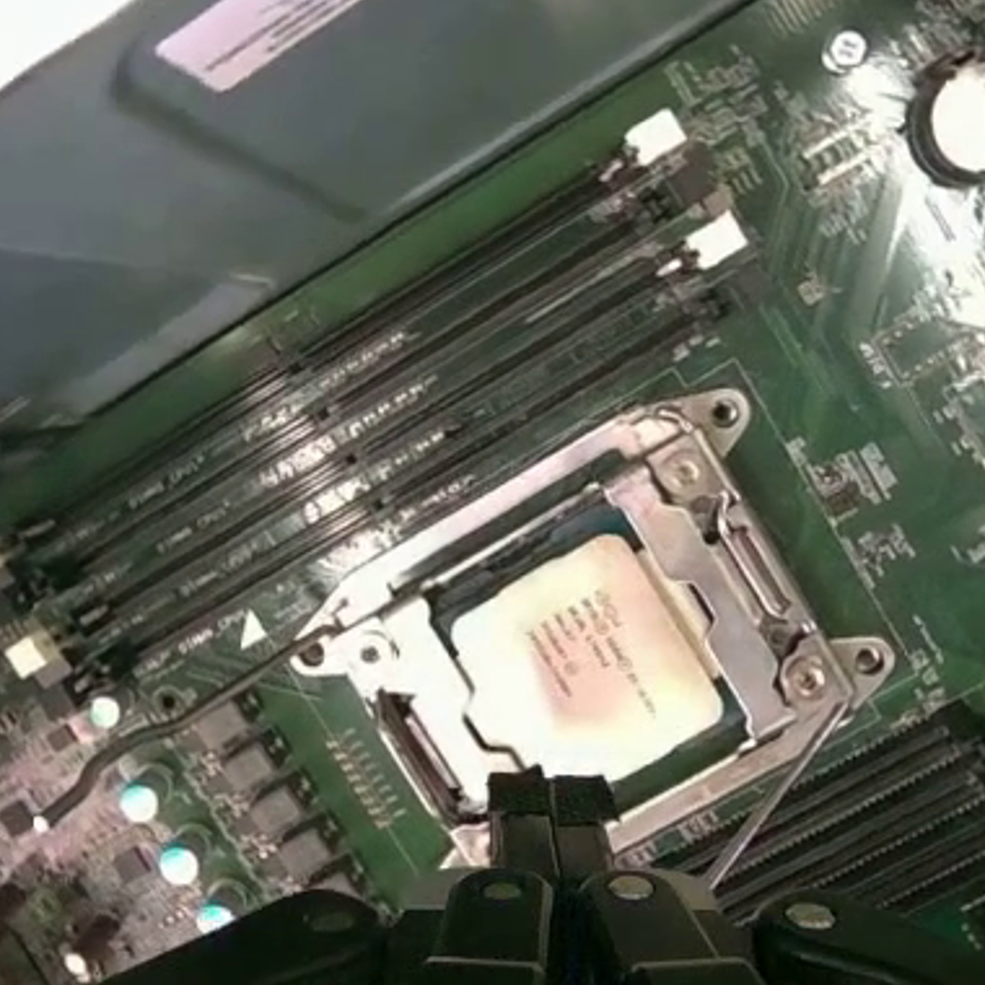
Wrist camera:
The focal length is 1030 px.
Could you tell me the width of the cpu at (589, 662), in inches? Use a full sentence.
A gripper closing on the cpu at (589, 662) needs an opening of about 1.8 inches.

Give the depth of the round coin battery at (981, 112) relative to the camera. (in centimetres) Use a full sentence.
From the viewpoint of this photo, the round coin battery at (981, 112) is 18.4 centimetres away.

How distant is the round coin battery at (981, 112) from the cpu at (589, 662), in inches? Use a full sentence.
The round coin battery at (981, 112) lies at a distance from the cpu at (589, 662) of about 4.9 inches.

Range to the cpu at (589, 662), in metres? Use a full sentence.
The cpu at (589, 662) has a depth from the camera of 0.197 metres.

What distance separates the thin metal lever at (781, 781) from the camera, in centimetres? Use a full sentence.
The depth of the thin metal lever at (781, 781) is 20.5 centimetres.

